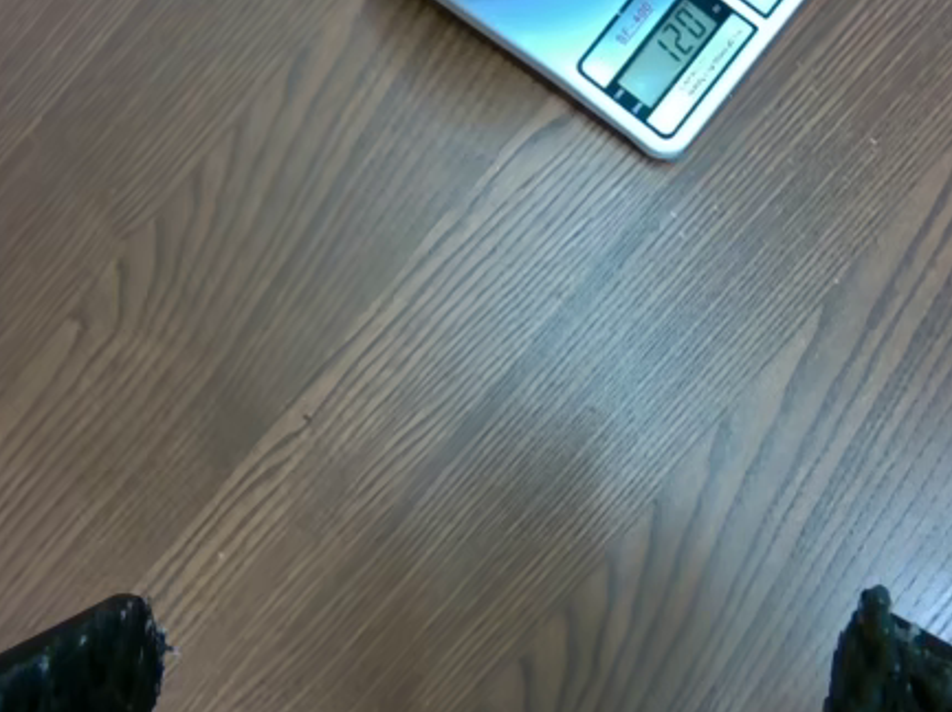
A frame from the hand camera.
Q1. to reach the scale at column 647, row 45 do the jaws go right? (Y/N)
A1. Y.

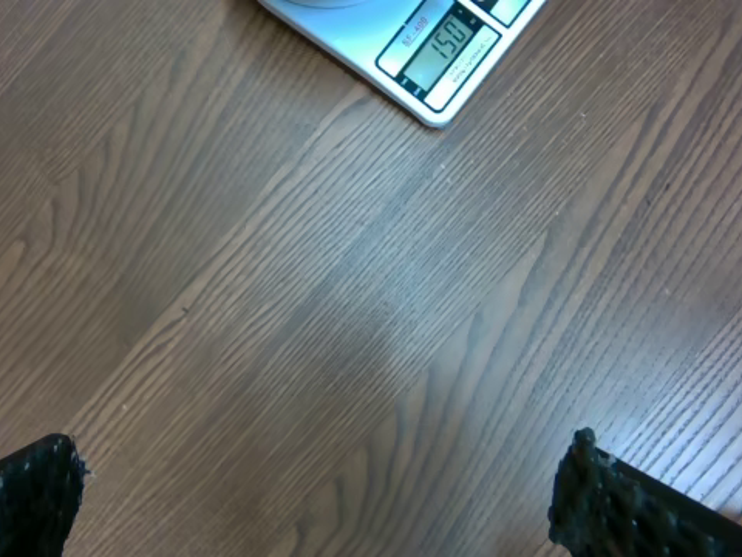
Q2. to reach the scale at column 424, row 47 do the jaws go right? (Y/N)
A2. Y.

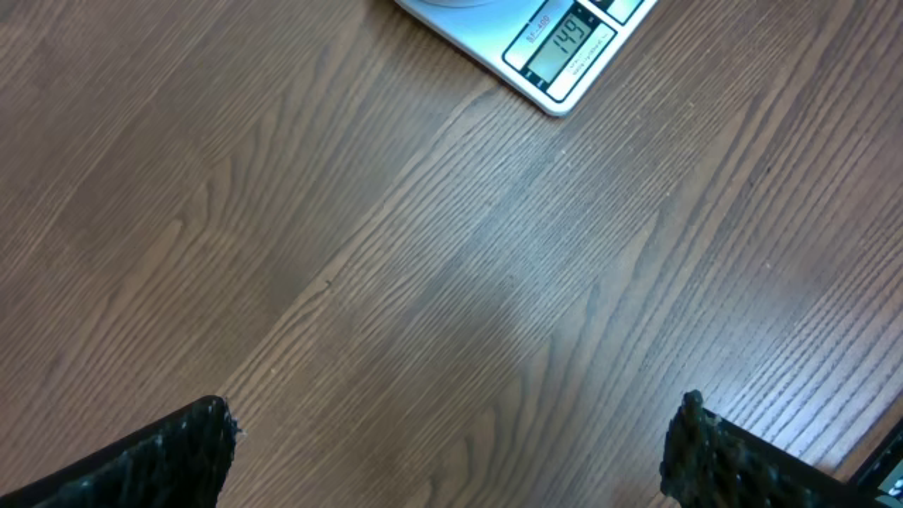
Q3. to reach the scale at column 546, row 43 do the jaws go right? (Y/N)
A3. Y.

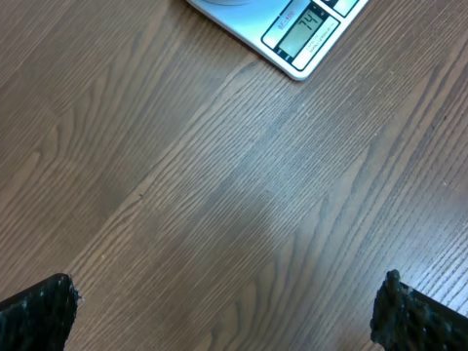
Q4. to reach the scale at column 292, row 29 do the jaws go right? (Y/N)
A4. Y.

